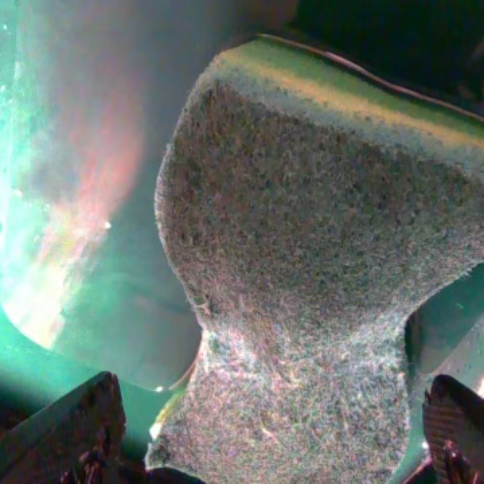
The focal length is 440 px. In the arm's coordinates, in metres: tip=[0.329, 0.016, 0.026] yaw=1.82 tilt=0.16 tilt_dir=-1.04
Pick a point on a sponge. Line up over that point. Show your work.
Sponge: at (338, 269)
Going straight down, the gripper lands at: (273, 374)
Error right in the picture ≈ 0.012 m
Error up in the picture ≈ 0.033 m
Picture right, in the arm's axes = (cos(yaw), sin(yaw)) = (cos(1.82), sin(1.82)) = (-0.247, 0.969)
Picture up, in the arm's axes = (-sin(yaw), cos(yaw)) = (-0.969, -0.247)
Move = error right · picture right + error up · picture up = 0.012 · (-0.247, 0.969) + 0.033 · (-0.969, -0.247) = (-0.035, 0.003) m
Target = tip + move = (0.329, 0.016) + (-0.035, 0.003) = (0.294, 0.019) m
Distance to move = √((-0.035)² + 0.003²) = 0.035 m
Lined up before the move (within 0.02 m)? 0.035 ≥ 0.02, so no
